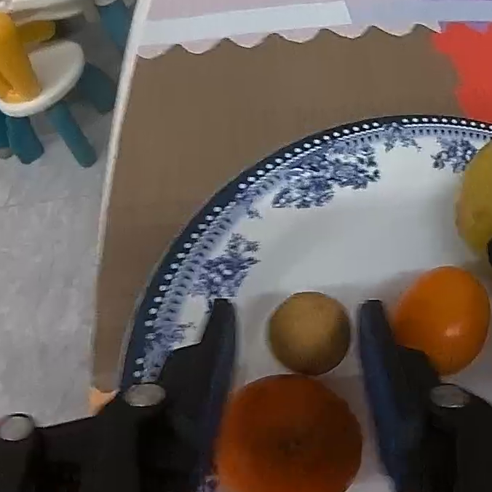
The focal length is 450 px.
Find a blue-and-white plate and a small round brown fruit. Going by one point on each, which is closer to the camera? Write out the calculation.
Blue-and-white plate: at (344, 215), depth ≈ 16.6 cm
Small round brown fruit: at (308, 327), depth ≈ 11.2 cm
Depths: 11.2 < 16.6
Answer: small round brown fruit
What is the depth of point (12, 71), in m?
0.825
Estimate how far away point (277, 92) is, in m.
0.211
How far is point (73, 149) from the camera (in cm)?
108.4
